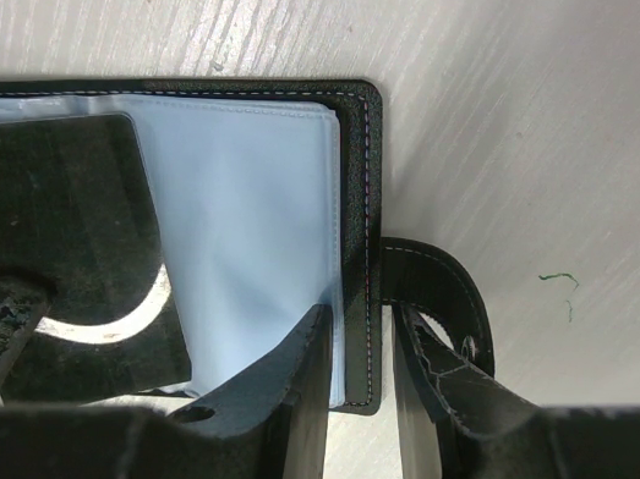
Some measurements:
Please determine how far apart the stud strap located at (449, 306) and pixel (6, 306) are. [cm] Approximately 12.3 cm
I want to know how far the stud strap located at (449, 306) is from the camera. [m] Approximately 0.146 m
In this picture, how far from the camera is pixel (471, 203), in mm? Approximately 133 mm
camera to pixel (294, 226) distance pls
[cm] Approximately 14.2 cm
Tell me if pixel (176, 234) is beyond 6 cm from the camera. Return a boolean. True
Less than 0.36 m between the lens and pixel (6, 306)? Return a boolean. True
